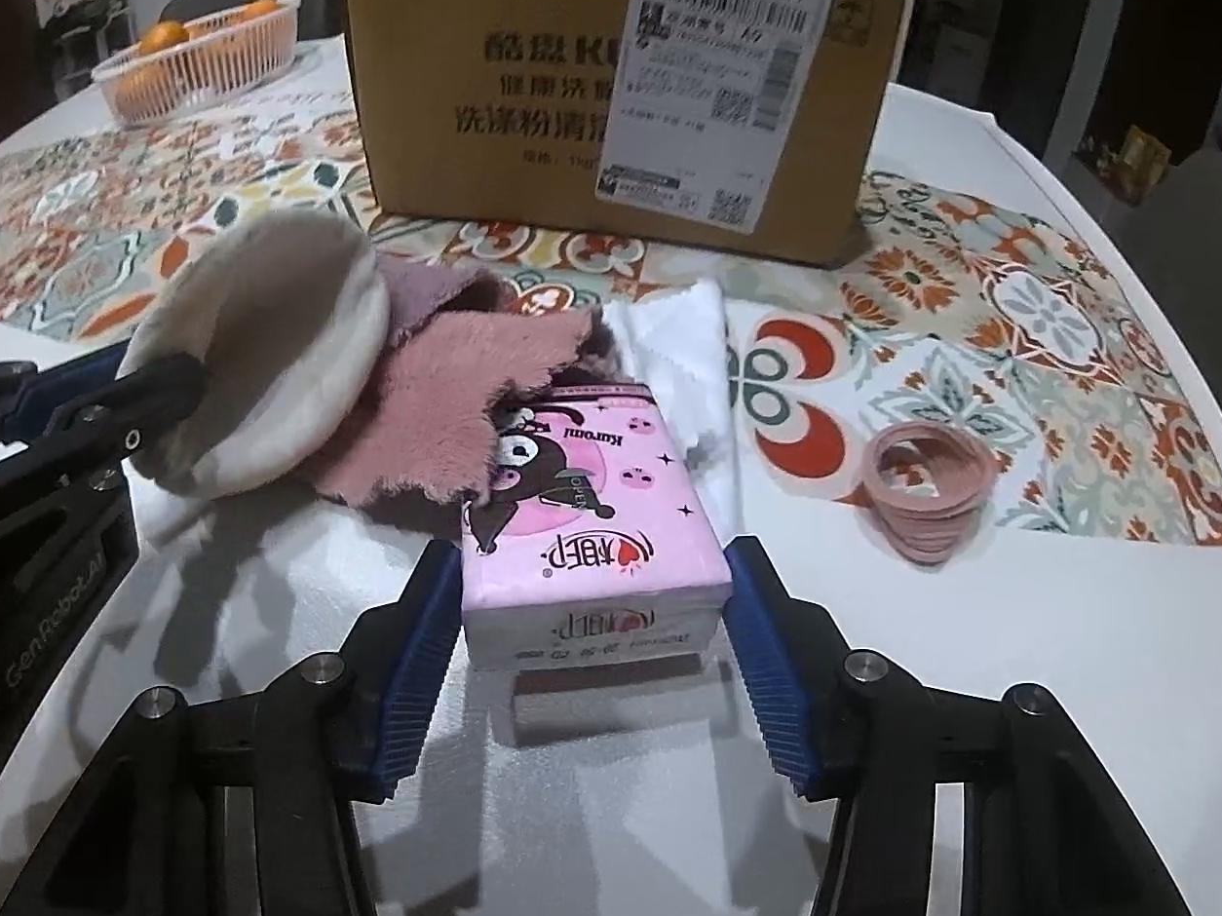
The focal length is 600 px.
At the same range, which of the pink tissue pack or the cardboard box at (x=486, y=22) would return more points to a depth camera? the cardboard box
If the pink tissue pack were laid flat and centered on top of the cardboard box at (x=486, y=22), would it overhang the edges? no
If the hand sits mid-frame, which side of it, right or left, has less room to spare because of the fluffy pink cloth at (x=416, y=431)? left
